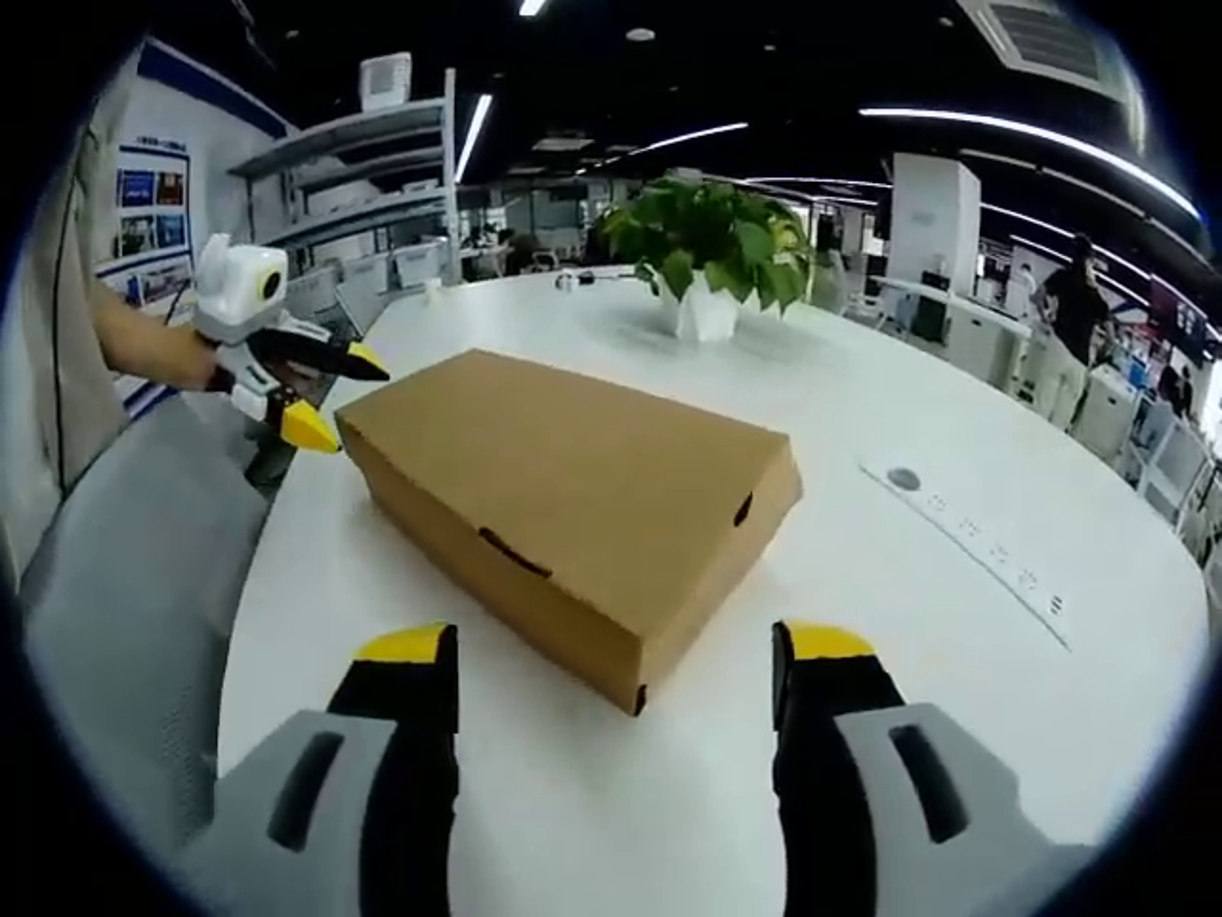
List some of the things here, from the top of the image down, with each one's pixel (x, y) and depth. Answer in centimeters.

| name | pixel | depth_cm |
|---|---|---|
| green potted plant | [705, 249] | 54.5 |
| brown cardboard box | [606, 524] | 16.0 |

